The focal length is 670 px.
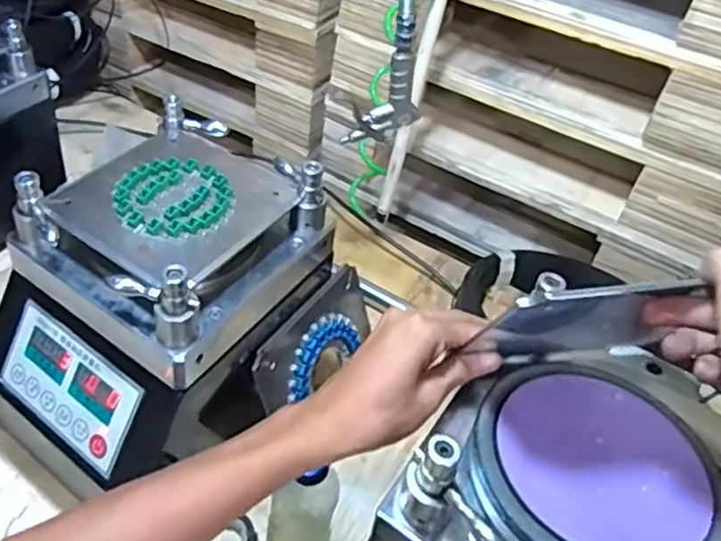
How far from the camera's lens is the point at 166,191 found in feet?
1.905

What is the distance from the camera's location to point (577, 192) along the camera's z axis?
0.984 m

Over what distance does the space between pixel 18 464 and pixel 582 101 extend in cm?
79.5

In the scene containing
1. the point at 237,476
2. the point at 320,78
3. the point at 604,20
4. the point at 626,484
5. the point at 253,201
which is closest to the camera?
the point at 237,476

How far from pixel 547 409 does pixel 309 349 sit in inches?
10.24

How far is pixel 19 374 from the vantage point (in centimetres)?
59.7

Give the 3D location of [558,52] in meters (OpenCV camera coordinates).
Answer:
(0.302, -0.341, 1.049)

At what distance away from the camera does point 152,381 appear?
532mm

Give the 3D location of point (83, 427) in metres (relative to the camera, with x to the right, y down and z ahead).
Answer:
(-0.239, 0.133, 0.571)

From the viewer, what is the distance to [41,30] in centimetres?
106.6

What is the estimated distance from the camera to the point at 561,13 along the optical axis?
32.64 inches

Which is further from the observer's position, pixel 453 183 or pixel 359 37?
pixel 453 183

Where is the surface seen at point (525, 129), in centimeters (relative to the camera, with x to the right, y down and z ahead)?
(26.0, -23.1, 109.3)

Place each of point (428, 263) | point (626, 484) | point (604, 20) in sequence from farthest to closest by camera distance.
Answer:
point (428, 263) → point (604, 20) → point (626, 484)

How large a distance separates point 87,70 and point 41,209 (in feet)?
2.347

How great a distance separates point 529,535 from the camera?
421 mm

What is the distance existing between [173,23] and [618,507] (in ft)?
3.595

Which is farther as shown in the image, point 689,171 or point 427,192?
point 427,192

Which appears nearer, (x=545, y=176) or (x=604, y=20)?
(x=604, y=20)

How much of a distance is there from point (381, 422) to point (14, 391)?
1.203 ft

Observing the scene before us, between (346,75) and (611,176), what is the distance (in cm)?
42.1

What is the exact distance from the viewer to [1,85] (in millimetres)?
752

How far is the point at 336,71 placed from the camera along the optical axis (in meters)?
1.032
